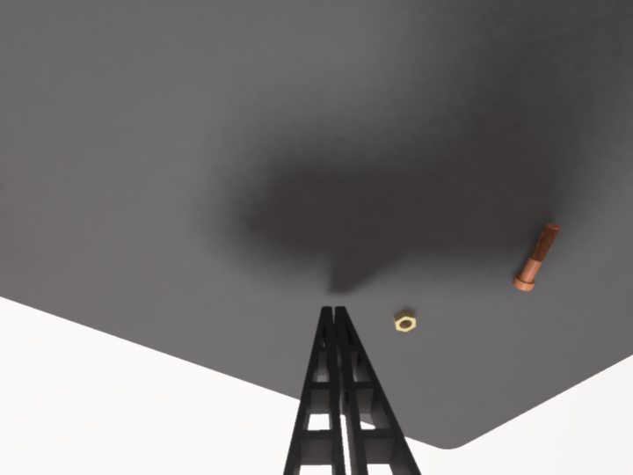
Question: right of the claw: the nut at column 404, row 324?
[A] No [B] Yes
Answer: B

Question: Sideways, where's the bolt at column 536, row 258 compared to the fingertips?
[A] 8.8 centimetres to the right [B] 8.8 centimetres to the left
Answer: A

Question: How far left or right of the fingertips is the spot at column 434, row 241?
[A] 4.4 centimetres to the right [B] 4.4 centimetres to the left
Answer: A

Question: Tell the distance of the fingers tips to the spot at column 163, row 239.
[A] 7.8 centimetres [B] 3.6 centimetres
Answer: A

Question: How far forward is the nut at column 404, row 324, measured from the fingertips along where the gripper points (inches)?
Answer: 0.6 inches

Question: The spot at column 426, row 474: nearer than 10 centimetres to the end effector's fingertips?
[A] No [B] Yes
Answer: A

